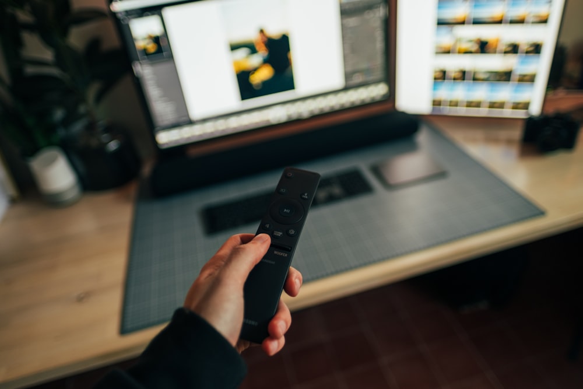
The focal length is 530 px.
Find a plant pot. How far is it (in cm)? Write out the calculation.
Location: (55, 177)
Edge pixels: (40, 150), (70, 204)
Size in the image = √((70 − 40)² + (204 − 150)²) = 62 px
Physical size ≈ 13.8 cm
Distance = focal length × physical size ÷ size in the image = 530 × 13.8 ÷ 62 = 118.0 cm
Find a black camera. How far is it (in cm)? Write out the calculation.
Location: (551, 132)
Edge pixels: (523, 133), (578, 131)
Size in the image = √((578 − 523)² + (133 − 131)²) = 55 px
Physical size ≈ 11.6 cm
Distance = focal length × physical size ÷ size in the image = 530 × 11.6 ÷ 55 = 111.8 cm
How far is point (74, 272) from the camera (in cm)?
102.0
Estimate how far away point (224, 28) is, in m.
1.06
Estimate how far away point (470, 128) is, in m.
1.27
